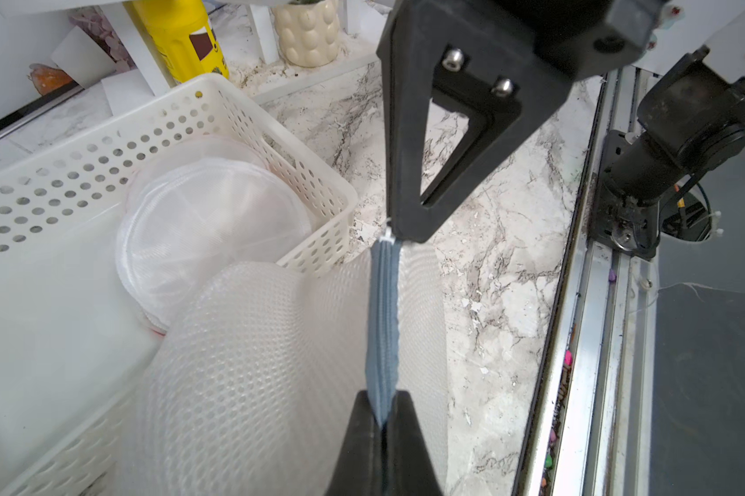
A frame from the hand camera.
If I poke the yellow bottle at (174,17) on its left side, will it slide toward the centre of the photo?
Yes

If I poke the white perforated basket at (54,346) on its left side, will it slide toward the centre of the photo?
Yes

Which direction, right or left, would you tug the white perforated basket at (54,346) to get it nearer the middle of the image?
Right

